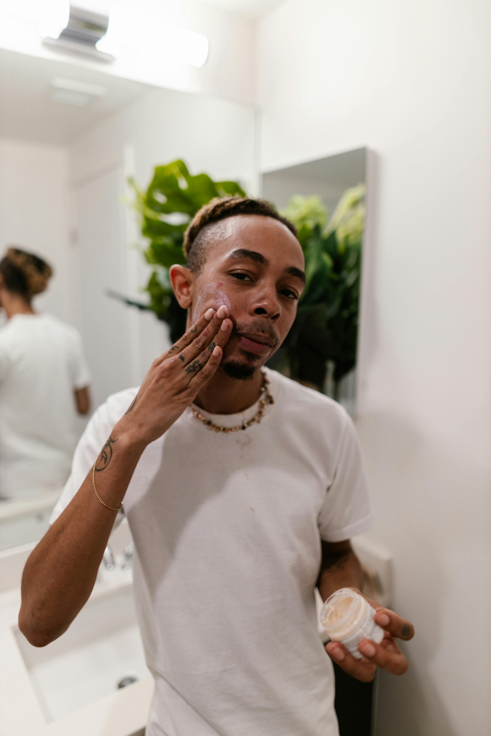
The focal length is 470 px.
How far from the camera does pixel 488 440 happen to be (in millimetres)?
993

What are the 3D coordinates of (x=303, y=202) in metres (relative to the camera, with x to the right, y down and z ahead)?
(0.17, -0.49, 1.37)

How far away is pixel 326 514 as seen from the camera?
0.81 m

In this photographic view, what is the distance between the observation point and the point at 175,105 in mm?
1353

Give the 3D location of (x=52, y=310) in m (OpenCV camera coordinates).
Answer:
(-0.49, -0.14, 1.18)

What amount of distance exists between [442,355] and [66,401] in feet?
3.08

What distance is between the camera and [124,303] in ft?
4.41

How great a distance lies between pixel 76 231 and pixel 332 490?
908 millimetres

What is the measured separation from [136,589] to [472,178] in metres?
1.02

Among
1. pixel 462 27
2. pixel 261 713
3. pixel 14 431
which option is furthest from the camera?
pixel 14 431

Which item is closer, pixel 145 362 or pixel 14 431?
pixel 14 431

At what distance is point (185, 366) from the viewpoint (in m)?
0.60

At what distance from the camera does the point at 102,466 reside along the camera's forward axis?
0.61 meters

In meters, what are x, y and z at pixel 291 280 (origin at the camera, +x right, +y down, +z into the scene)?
(0.07, -0.13, 0.71)

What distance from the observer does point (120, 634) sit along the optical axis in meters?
1.17

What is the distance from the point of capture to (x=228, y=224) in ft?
2.35

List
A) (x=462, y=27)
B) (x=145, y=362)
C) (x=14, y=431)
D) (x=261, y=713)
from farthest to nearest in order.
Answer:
(x=145, y=362) → (x=14, y=431) → (x=462, y=27) → (x=261, y=713)

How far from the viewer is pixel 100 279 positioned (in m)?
1.28

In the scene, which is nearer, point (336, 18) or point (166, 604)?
point (166, 604)

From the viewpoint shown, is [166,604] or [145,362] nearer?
[166,604]

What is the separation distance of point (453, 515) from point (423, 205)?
2.35ft

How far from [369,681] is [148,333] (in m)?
1.06

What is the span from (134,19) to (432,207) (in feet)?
2.93
